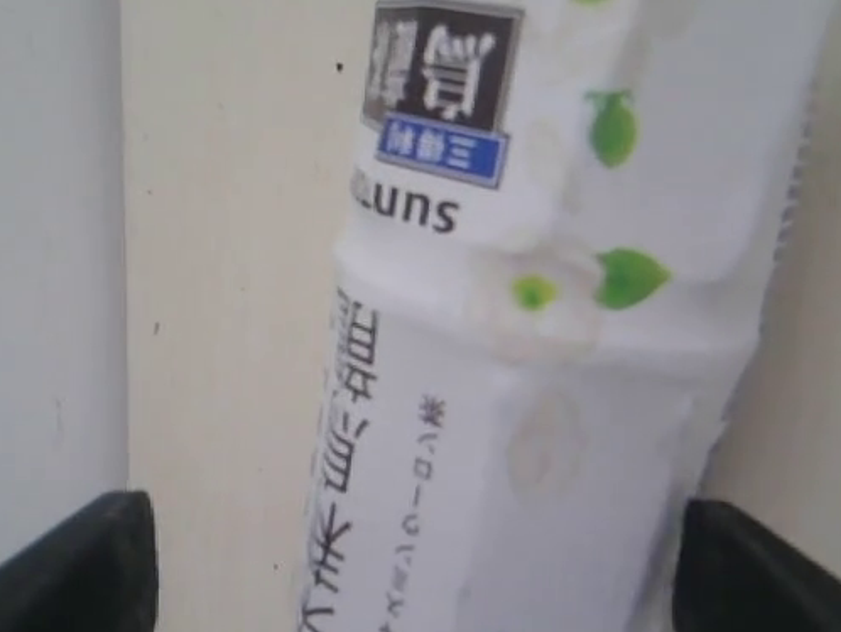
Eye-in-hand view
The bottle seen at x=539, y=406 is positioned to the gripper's right.
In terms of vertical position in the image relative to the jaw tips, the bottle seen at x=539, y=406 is further up.
